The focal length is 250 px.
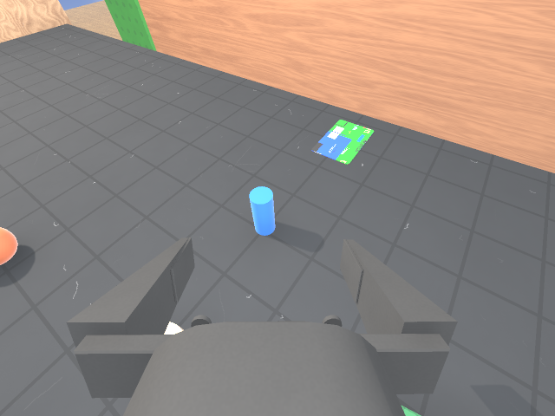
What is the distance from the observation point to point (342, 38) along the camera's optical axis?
0.570 meters

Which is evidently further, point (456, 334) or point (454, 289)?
point (454, 289)

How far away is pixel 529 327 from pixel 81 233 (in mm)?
409

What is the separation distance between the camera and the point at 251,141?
0.350 metres

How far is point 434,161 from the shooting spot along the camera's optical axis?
1.024 ft

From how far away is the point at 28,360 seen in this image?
0.190 metres

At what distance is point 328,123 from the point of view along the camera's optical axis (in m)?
0.371

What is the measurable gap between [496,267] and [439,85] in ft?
1.481

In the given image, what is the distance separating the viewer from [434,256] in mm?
232

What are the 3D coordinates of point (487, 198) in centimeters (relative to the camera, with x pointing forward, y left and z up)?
(27.2, -22.9, 1.0)

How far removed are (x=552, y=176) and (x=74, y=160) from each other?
1.952 feet

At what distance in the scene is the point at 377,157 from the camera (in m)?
0.321

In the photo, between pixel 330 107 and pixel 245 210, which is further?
pixel 330 107

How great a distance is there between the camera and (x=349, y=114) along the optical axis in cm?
38.4

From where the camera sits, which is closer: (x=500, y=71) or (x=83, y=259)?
(x=83, y=259)

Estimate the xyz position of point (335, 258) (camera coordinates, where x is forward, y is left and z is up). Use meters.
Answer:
(0.234, -0.054, -0.047)

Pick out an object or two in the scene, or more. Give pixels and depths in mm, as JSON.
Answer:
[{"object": "cylinder", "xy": [263, 210], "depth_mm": 220}, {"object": "card", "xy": [342, 141], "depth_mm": 342}]

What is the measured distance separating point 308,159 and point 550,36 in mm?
447
